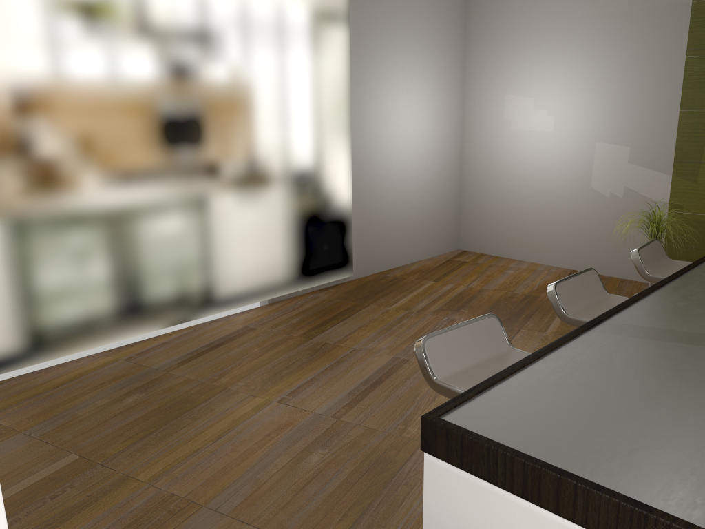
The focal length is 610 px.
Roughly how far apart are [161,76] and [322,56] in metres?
1.46

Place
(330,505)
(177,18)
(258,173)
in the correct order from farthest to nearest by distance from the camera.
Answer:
(258,173)
(177,18)
(330,505)

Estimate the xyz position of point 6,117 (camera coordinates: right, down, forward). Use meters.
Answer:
(-1.94, -0.82, 3.43)

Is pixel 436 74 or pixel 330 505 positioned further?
pixel 436 74

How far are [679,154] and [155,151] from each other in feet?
13.7

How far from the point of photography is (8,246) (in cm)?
354

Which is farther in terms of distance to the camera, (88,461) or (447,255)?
(447,255)

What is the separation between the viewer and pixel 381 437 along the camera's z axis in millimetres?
2967

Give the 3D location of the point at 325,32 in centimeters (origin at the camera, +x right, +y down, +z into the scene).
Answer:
(-22, -188, 496)

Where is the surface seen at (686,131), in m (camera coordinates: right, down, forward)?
(2.75, -1.09, 5.02)

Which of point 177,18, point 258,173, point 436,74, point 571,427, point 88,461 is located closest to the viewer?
point 571,427

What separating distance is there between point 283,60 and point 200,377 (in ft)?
8.21

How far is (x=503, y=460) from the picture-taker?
0.76m

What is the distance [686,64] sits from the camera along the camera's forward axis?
16.2 ft

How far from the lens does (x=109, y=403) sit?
132 inches

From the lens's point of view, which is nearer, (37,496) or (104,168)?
(37,496)

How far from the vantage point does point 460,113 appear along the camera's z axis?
6460 millimetres

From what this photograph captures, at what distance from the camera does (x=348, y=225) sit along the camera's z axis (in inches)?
217

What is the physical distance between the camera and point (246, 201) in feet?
15.4

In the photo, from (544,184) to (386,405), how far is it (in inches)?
140

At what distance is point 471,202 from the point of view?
6.63m

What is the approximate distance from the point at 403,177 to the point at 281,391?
10.1ft

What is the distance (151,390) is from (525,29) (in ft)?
15.4
